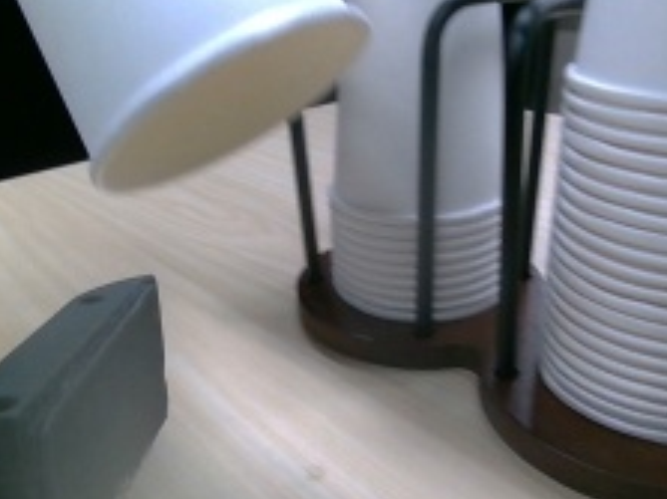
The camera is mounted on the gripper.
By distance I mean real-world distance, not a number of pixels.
Between the point at [602, 144] and the point at [303, 94], the distance is 7.7 cm.
The range from the camera to the point at [602, 144] is 16.4 cm.
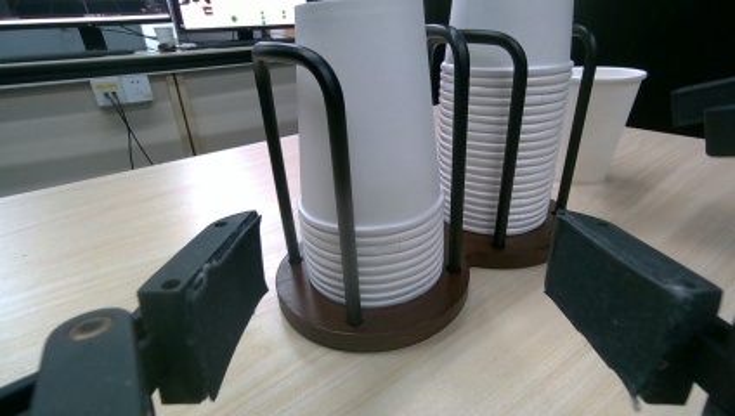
Between the point at [486, 370] and the point at [312, 28], the distance is 15.7 cm.
The range from the camera to the point at [486, 370] is 16.1 cm.
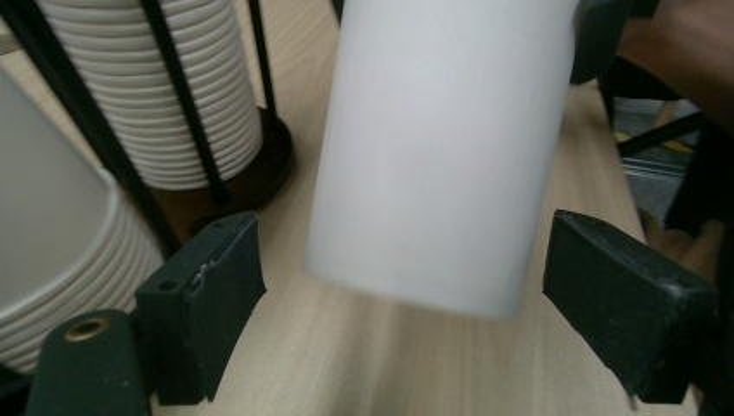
Between the point at [515, 49] and the point at [215, 255], the distance is 7.9 cm.
The range from the camera to the point at [303, 73] is 30.7 cm.
